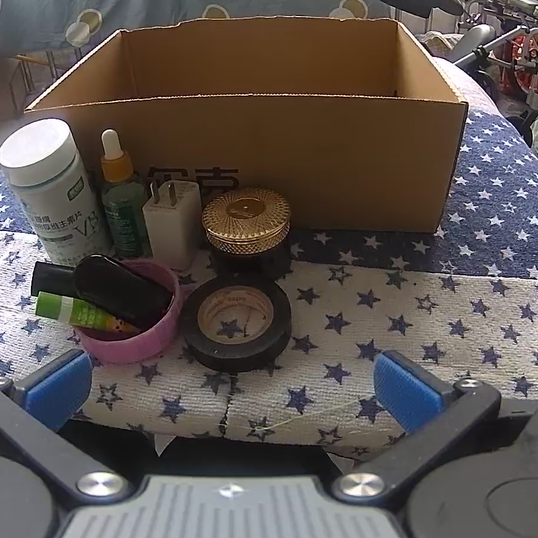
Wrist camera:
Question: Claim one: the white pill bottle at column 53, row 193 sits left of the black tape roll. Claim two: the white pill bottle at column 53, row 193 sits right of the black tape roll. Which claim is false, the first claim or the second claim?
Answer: the second claim

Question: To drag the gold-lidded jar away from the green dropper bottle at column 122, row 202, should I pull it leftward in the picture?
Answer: no

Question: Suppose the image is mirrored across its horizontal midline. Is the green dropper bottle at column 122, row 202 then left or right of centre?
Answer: left

